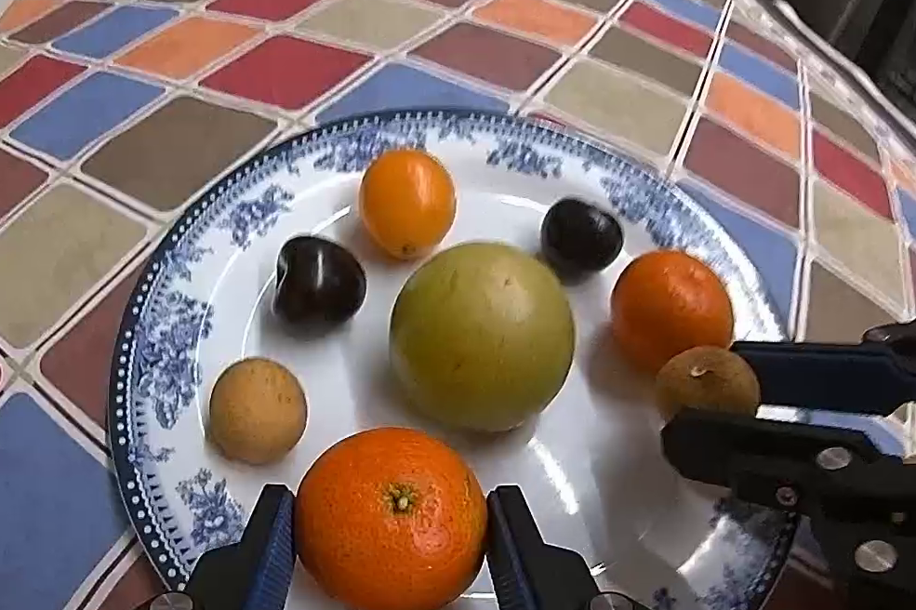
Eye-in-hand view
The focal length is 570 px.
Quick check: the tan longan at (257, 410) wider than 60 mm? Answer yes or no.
No
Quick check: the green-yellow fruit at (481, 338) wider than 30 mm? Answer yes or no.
Yes
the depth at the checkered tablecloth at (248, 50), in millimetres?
272 mm
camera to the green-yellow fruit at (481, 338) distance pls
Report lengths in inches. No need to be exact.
5 in
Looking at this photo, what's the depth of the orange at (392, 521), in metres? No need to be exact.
0.10 m
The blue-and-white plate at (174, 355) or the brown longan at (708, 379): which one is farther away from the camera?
The blue-and-white plate
